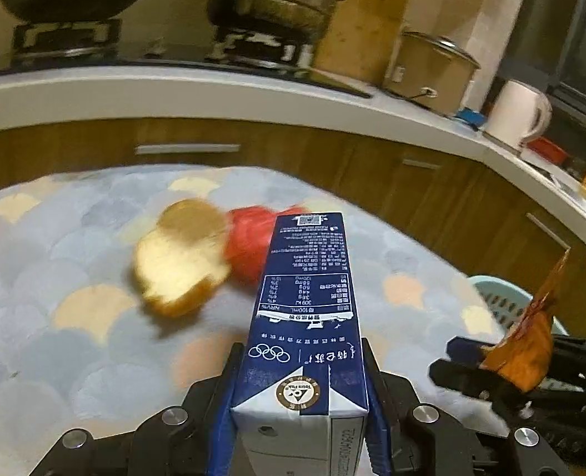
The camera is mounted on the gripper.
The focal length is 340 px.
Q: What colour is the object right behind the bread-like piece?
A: The object is red.
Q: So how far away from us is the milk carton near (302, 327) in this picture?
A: The depth is 10.7 cm.
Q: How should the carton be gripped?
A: Gently by its sides, without squeezing hard.
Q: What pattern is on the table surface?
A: It has a pattern of scattered rounded spots.
